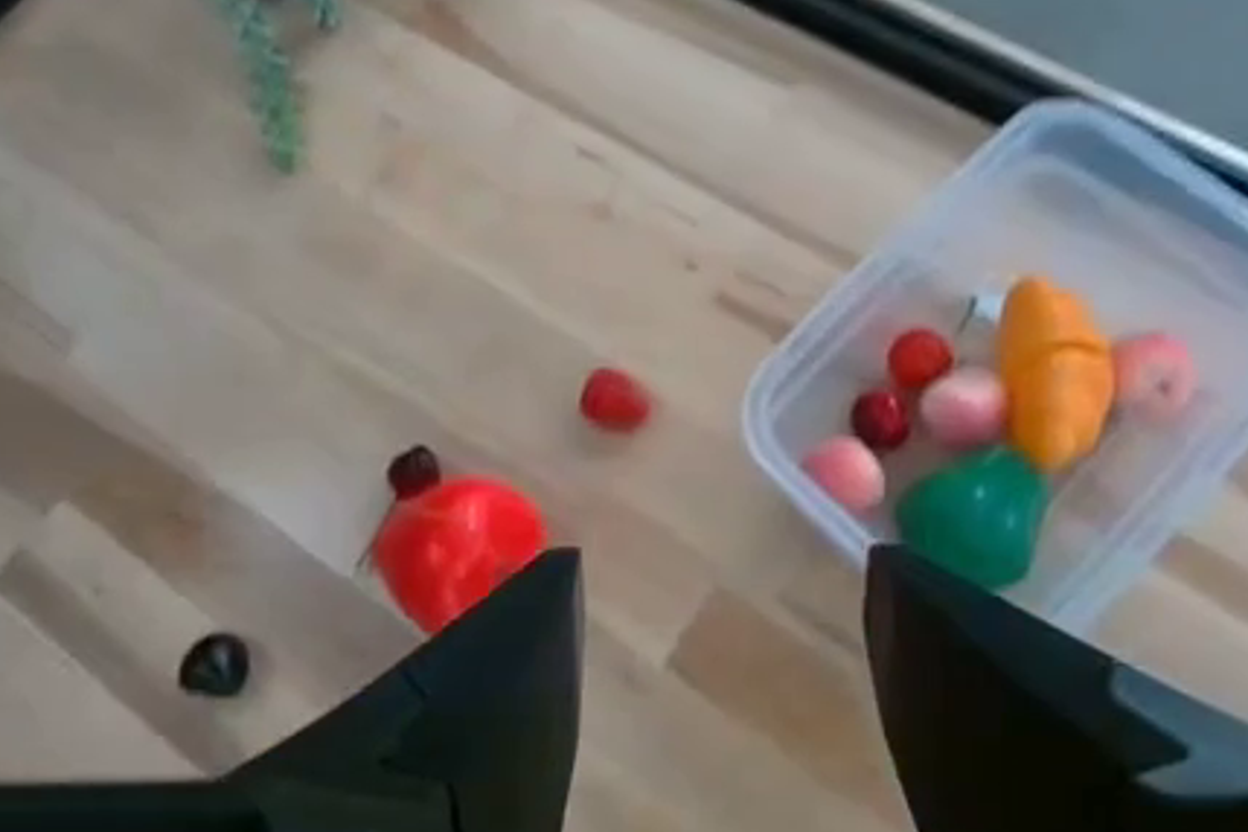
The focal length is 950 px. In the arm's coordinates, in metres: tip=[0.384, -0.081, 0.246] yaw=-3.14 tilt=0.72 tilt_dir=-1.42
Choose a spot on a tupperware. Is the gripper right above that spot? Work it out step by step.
Tupperware: pixel (1176, 213)
Going straight down, the gripper lands at: (765, 712)
Gap right in the image ~ 0.144 m
Gap up in the image ~ 0.156 m
Image right, in the arm's axes = (cos(yaw), sin(yaw)) = (cos(-3.14), sin(-3.14)) = (-1.000, -0.002)
Image up, in the arm's axes = (-sin(yaw), cos(yaw)) = (0.002, -1.000)
Move = gap right * image right + gap up * image up = 0.144 * (-1.000, -0.002) + 0.156 * (0.002, -1.000) = (-0.144, -0.156) m
New position = tip + move = (0.384, -0.081) + (-0.144, -0.156) = (0.240, -0.237) m
Distance to move = sqrt((-0.144)**2 + (-0.156)**2) = 0.212 m
Lined up (within 0.02 m)? 0.212 >= 0.02, so no
